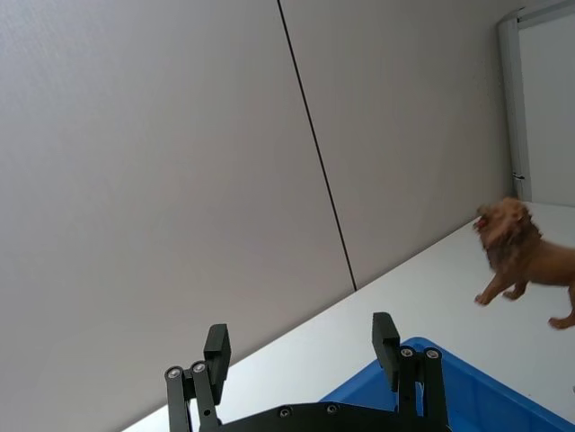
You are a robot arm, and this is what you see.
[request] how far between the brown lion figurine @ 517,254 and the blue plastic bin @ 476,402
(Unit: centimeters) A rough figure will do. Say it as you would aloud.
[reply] Seventeen centimetres
